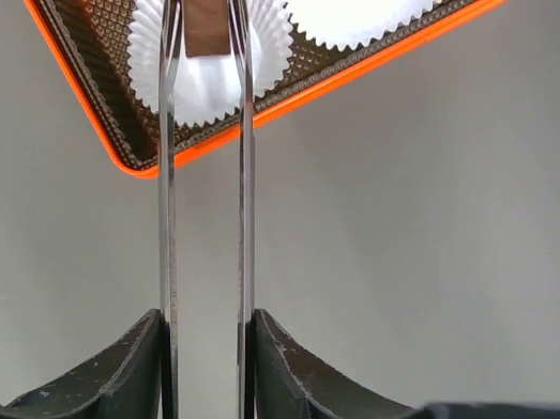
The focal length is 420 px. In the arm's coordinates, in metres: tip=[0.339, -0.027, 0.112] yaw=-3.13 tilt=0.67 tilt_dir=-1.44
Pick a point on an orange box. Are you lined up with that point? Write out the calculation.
Orange box: pixel (364, 64)
Where the gripper would land, going straight down: (224, 260)
Offset right in the picture ≈ 0.056 m
Offset up in the picture ≈ 0.091 m
Picture right, in the arm's axes = (cos(yaw), sin(yaw)) = (cos(-3.13), sin(-3.13)) = (-1.000, -0.012)
Picture up, in the arm's axes = (-sin(yaw), cos(yaw)) = (0.012, -1.000)
Move = offset right × picture right + offset up × picture up = 0.056 × (-1.000, -0.012) + 0.091 × (0.012, -1.000) = (-0.055, -0.092) m
New position = tip + move = (0.339, -0.027) + (-0.055, -0.092) = (0.284, -0.119) m
Distance to move = √((-0.055)² + (-0.092)²) = 0.107 m
Lined up (within 0.02 m)? 0.107 ≥ 0.02, so no
